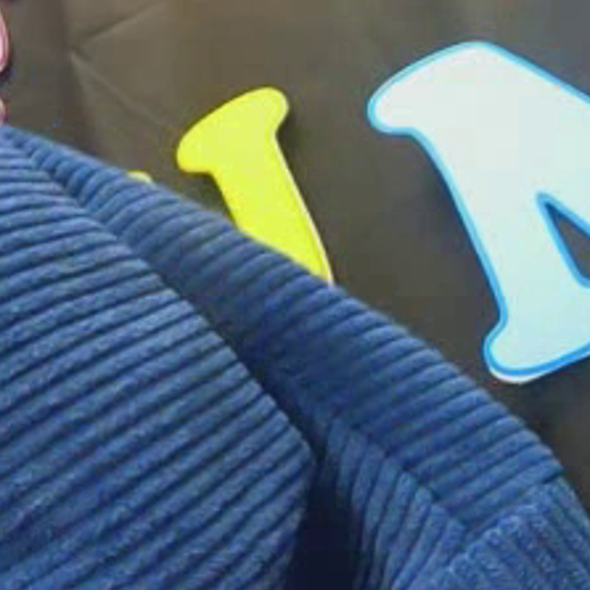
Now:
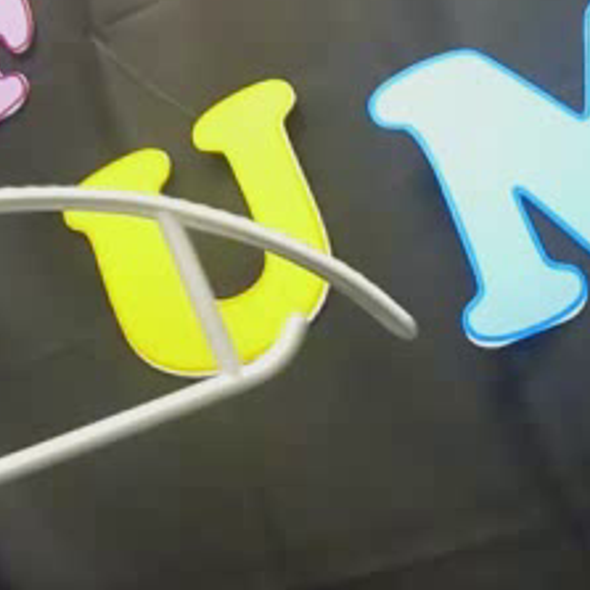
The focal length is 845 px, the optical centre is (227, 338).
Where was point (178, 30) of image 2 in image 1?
[161, 40]
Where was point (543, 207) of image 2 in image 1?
[573, 216]
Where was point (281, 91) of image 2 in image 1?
[273, 100]
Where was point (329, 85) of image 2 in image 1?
[325, 91]
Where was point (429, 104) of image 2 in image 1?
[438, 105]
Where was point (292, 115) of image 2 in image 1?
[285, 126]
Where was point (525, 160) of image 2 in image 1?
[549, 163]
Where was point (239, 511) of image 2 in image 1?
hidden
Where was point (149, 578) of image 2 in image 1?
out of view
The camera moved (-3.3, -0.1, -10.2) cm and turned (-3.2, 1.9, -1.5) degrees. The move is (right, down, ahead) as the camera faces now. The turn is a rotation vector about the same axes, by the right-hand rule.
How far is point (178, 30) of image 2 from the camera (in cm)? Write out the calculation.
Match in image 1: (161, 40)
Lens distortion: too large to triangulate
Depth by eye ≈ 91.0 cm
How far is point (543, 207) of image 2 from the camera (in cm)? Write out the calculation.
Match in image 1: (573, 216)
Lens distortion: too large to triangulate
Depth by eye ≈ 70.1 cm
